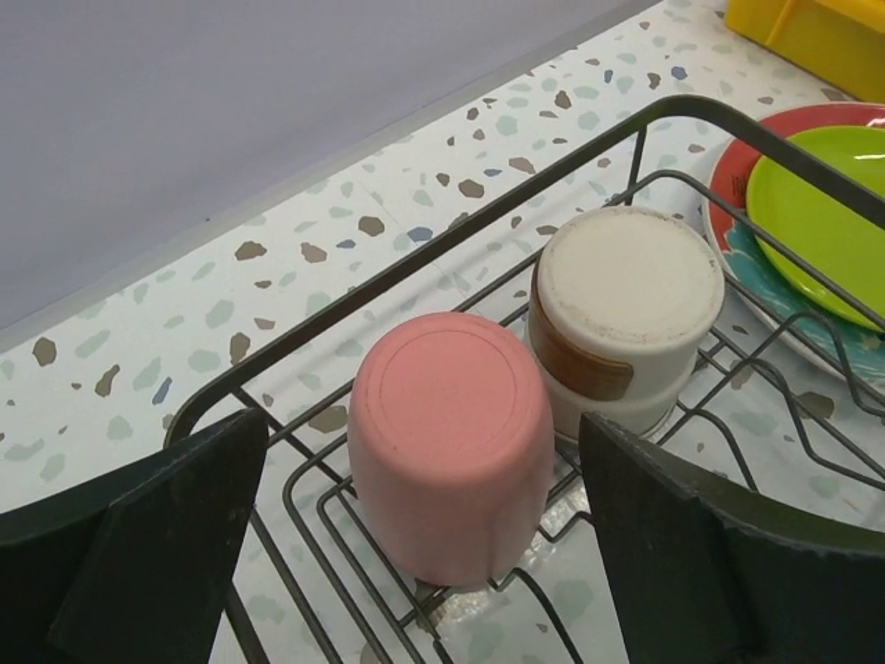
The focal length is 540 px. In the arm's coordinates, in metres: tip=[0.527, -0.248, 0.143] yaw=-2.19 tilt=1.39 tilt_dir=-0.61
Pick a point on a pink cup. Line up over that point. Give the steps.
Pink cup: at (450, 422)
Going straight down, the gripper lands at: (421, 425)
Gap right in the picture ≈ 0.008 m
Gap up in the picture ≈ -0.003 m
Picture right, in the arm's axes = (cos(yaw), sin(yaw)) = (cos(-2.19), sin(-2.19)) = (-0.580, -0.814)
Picture up, in the arm's axes = (-sin(yaw), cos(yaw)) = (0.814, -0.580)
Move = gap right × picture right + gap up × picture up = 0.008 × (-0.580, -0.814) + (-0.003) × (0.814, -0.580) = (-0.007, -0.005) m
Target = tip + move = (0.527, -0.248) + (-0.007, -0.005) = (0.520, -0.253) m
Distance to move = √((-0.007)² + (-0.005)²) = 0.009 m
Lined up before the move (within 0.02 m)? 0.009 < 0.02, so yes
